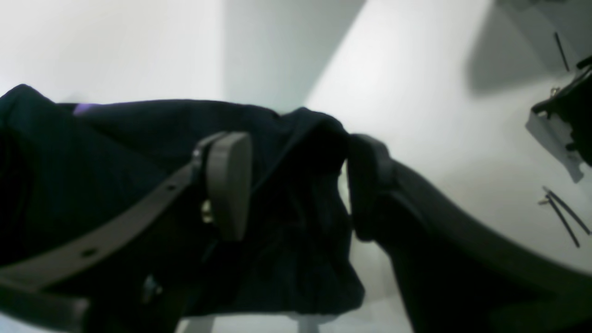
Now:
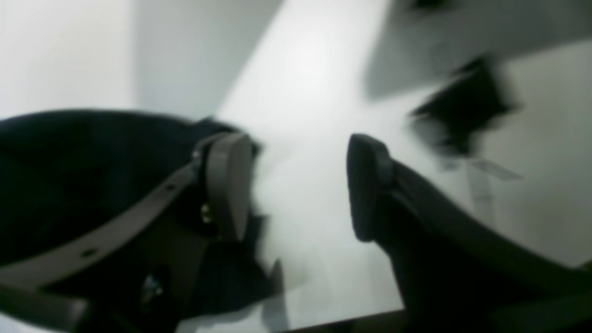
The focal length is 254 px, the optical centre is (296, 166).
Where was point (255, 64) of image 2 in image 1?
[346, 56]
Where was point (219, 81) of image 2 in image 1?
[308, 73]
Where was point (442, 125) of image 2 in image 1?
[564, 129]
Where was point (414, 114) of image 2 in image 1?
[528, 114]
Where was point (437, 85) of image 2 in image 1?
[559, 81]
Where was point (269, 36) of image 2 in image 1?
[363, 26]
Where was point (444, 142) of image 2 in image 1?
[564, 150]
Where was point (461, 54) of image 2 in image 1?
out of view
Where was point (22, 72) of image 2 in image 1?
[132, 62]
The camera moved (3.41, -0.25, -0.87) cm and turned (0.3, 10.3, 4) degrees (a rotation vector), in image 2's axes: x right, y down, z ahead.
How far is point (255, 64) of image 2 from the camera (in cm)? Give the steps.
Match in image 1: (346, 56)
Lens distortion: small
With the camera's turn undone = (346, 56) rotated by (-0.3, -10.3, -4) degrees = (292, 58)
Parallax in x = 292 − 255 = 37 px
Pixels from centre = 292 − 296 = -4 px
Depth = (focal length × move right − pixels from centre × move ahead) ÷ parallax = (254 × 3.41 − (-4) × (-0.87)) ÷ 37 = (866.14 − 3.48) ÷ 37 = 862.66 ÷ 37 = 23.3 cm
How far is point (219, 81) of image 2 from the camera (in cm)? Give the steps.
Match in image 1: (308, 73)
Lens distortion: small
With the camera's turn undone = (308, 73) rotated by (-0.3, -10.3, -4) degrees = (256, 75)
Parallax in x = 256 − 219 = 37 px
Pixels from centre = 256 − 296 = -40 px
Depth = (focal length × move right − pixels from centre × move ahead) ÷ parallax = (254 × 3.41 − (-40) × (-0.87)) ÷ 37 = (866.14 − 34.8) ÷ 37 = 831.34 ÷ 37 = 22.5 cm
